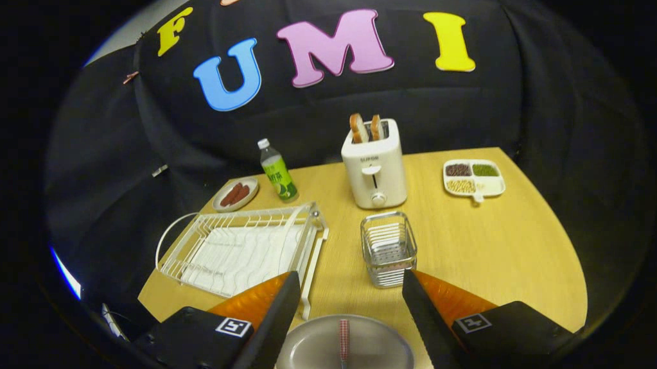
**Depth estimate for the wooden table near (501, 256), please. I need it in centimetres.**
24.7 cm.

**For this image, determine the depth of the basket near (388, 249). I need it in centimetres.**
34.0 cm.

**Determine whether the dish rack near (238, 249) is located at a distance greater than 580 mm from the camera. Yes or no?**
No.

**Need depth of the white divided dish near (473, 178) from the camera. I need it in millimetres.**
417 mm.

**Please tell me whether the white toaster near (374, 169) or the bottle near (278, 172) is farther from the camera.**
The bottle.

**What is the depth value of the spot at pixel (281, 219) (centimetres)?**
51.2 cm.

